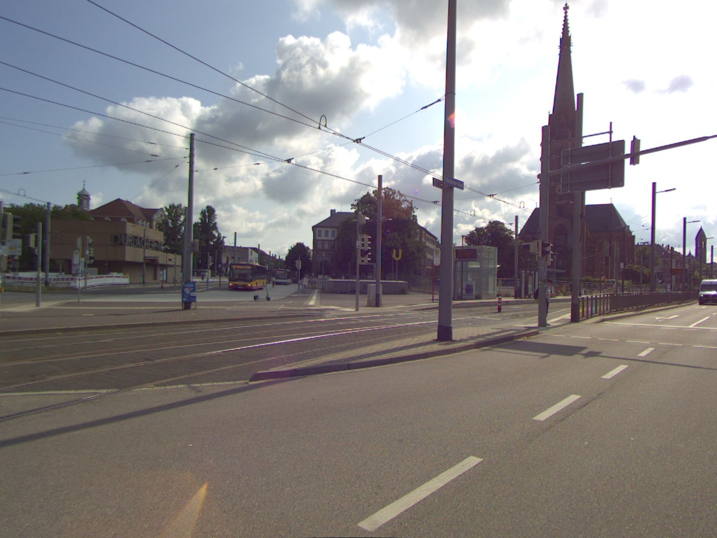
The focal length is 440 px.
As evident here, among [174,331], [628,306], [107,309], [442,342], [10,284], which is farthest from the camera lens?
[10,284]

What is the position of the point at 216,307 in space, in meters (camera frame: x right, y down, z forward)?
(-5.99, 1.57, 18.58)

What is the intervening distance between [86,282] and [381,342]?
36.8m

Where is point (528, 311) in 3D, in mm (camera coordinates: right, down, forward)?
(8633, 2087, 22490)

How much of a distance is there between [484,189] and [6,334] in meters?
12.1

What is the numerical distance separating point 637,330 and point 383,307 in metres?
11.2

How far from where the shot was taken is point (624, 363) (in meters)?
8.12

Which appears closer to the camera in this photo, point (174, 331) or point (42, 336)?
point (42, 336)

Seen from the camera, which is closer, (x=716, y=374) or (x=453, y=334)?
(x=716, y=374)

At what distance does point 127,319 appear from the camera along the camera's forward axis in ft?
41.9

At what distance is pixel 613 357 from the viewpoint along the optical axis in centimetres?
856

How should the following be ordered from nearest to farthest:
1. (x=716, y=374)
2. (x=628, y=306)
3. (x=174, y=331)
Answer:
(x=716, y=374) → (x=174, y=331) → (x=628, y=306)

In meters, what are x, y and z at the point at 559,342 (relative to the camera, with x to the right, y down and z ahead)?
(4.83, 1.69, 10.61)

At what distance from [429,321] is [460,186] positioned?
19.8ft

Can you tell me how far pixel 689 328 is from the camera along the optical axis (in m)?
14.1

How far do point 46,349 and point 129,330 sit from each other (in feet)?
9.93

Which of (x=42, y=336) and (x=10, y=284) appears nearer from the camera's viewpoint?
(x=42, y=336)

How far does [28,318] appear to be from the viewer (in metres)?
13.0

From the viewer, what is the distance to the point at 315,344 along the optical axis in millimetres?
10060

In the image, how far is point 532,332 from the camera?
40.9 ft

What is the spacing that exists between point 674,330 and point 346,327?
9999mm

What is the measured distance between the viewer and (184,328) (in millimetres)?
12217

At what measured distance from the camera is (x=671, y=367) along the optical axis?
7.81 metres
